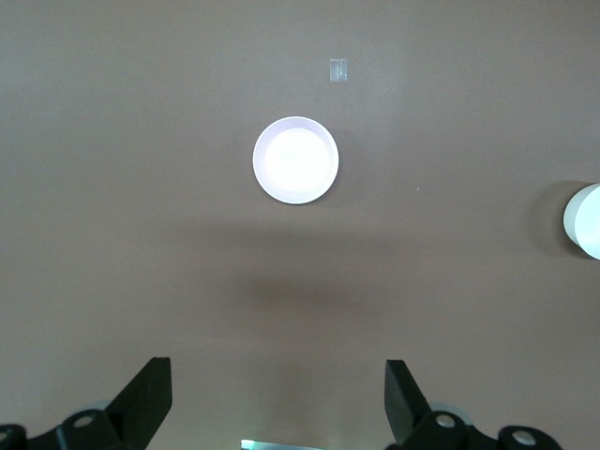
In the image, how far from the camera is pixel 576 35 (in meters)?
0.495

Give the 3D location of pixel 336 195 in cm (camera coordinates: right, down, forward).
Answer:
(5.1, -5.1, 55.5)

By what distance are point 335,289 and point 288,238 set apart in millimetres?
112

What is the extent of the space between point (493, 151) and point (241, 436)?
63.8 centimetres

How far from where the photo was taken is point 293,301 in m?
0.591

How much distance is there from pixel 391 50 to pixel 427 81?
2.66 inches

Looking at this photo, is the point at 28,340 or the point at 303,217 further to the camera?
the point at 28,340

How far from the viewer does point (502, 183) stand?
0.545 m

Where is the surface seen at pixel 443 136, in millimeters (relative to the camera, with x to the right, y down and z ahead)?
(207, -136, 530)

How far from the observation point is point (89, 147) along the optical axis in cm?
54.7

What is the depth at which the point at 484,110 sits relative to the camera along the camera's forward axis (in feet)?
1.708

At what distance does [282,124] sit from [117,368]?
50.2 centimetres

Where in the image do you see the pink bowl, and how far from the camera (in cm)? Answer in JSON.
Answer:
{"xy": [294, 160], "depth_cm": 54.0}

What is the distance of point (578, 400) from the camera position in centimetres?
62.1

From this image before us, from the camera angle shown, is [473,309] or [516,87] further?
[473,309]

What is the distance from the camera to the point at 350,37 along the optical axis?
0.502 meters

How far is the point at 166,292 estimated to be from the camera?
0.593m

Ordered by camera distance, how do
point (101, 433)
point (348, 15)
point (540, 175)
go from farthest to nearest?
point (540, 175)
point (348, 15)
point (101, 433)
